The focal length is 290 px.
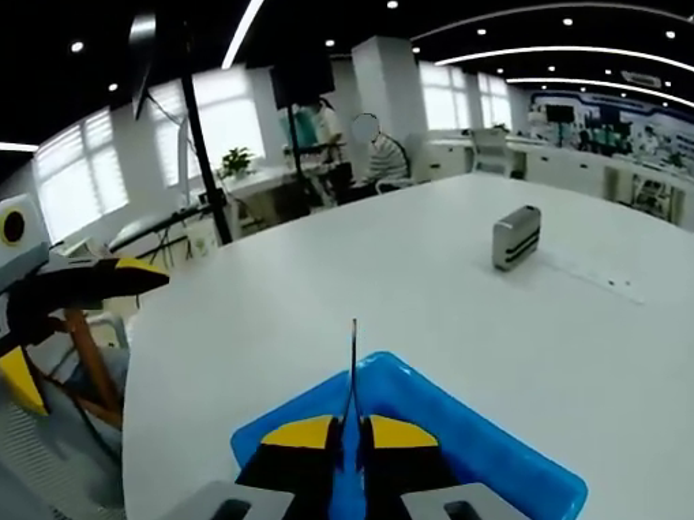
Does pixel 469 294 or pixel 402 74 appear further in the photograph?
pixel 402 74

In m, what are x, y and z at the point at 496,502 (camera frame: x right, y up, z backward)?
(0.035, -0.056, -0.042)

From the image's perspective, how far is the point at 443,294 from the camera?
13.17 inches

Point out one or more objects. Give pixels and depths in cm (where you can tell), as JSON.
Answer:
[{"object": "tweezers", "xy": [352, 366]}, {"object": "container", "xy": [521, 453], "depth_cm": 10.1}]

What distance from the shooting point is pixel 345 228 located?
612 mm

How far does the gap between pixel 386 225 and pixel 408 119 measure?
3495 millimetres

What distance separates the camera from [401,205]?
72.3 cm

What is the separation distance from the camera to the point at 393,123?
3386 mm

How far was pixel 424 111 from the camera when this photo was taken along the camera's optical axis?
3594 mm

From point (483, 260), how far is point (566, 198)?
1.734ft

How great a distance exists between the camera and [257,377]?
0.832 feet

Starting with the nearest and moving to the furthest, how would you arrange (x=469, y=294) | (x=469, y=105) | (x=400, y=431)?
(x=400, y=431) → (x=469, y=294) → (x=469, y=105)

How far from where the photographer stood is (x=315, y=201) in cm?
238.4

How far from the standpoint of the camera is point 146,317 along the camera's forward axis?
0.399m

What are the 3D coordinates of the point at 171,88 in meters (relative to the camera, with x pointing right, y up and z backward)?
(-2.455, 2.468, -2.975)

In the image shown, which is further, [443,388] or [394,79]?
[394,79]

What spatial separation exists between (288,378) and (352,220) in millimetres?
463

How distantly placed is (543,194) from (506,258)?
53.3cm
